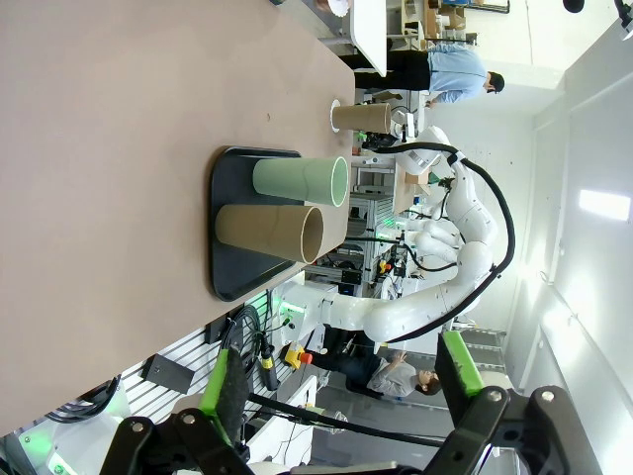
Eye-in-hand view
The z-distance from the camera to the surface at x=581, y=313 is 288.9 cm.
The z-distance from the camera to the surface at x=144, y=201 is 41.7 cm.
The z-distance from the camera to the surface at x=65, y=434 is 40.5 cm.
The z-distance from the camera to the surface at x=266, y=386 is 109.5 cm.
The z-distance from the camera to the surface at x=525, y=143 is 429.7 cm.
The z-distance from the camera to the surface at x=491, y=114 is 437.1 cm.
